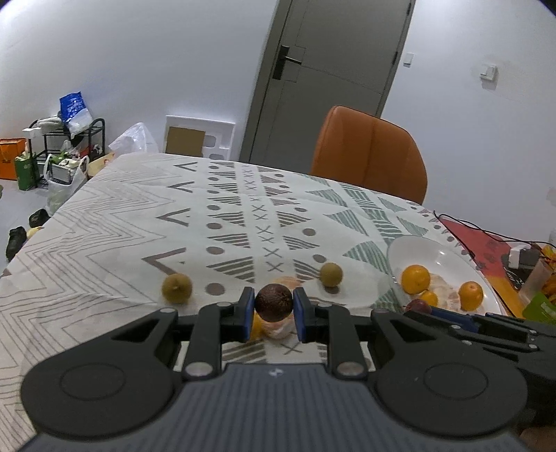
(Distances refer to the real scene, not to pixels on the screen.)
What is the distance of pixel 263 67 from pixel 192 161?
127.7 cm

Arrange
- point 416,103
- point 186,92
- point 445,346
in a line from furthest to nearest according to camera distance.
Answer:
point 186,92 → point 416,103 → point 445,346

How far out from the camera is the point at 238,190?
409mm

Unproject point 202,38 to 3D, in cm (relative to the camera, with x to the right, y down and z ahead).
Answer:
(-44.8, -118.5, 120.8)

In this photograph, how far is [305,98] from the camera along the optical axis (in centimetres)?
152.7

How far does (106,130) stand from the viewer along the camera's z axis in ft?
4.68

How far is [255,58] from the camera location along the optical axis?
4.397 ft

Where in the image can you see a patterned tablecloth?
[104,226]

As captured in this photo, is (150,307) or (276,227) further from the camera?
(276,227)

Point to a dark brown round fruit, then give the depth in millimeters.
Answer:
(273, 302), 134 millimeters

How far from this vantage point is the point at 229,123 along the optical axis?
5.079 ft

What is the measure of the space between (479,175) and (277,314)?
3.856 ft

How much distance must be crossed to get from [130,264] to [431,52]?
68.87 inches

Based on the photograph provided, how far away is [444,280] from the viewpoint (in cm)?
30.1

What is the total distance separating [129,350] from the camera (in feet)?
0.20

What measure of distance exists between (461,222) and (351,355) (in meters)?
0.80

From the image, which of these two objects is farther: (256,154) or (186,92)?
(256,154)

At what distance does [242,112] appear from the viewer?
1.54 metres

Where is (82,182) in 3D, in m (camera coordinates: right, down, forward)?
(-1.184, -0.303, 1.243)
